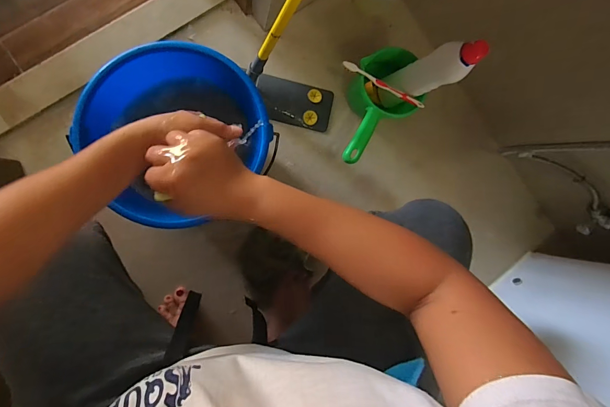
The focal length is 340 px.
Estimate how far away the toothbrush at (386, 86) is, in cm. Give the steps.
Opposite edges: (342, 62), (422, 108)
Real span parallel to the image plane ≈ 17.7 cm
Span in pixels = √((422 − 342)² + (108 − 62)²) = 92 px
Distance = focal length × real span / span in pixels = 340 × 17.7 / 92 = 65.4 cm
